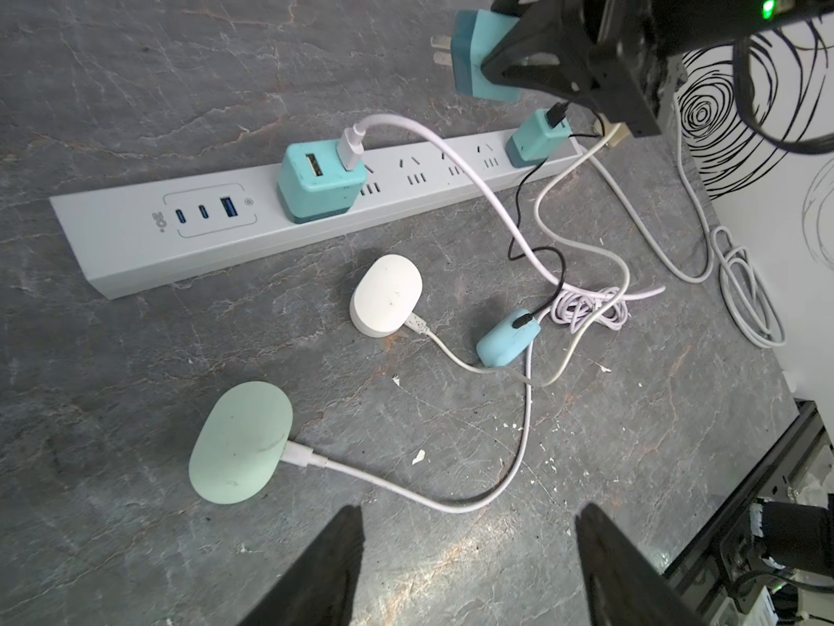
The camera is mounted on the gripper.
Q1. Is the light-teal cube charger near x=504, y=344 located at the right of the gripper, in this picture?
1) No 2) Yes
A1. 2

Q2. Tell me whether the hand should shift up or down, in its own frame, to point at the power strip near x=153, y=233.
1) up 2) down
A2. 1

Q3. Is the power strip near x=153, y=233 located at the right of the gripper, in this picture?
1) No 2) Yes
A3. 1

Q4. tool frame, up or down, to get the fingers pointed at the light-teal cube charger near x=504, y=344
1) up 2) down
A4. 2

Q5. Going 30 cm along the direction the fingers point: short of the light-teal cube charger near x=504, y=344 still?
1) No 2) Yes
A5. 1

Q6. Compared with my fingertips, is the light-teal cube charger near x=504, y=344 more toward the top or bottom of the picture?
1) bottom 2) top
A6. 2

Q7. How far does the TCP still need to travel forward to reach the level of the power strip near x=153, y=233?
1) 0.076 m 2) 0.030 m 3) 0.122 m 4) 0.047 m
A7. 3

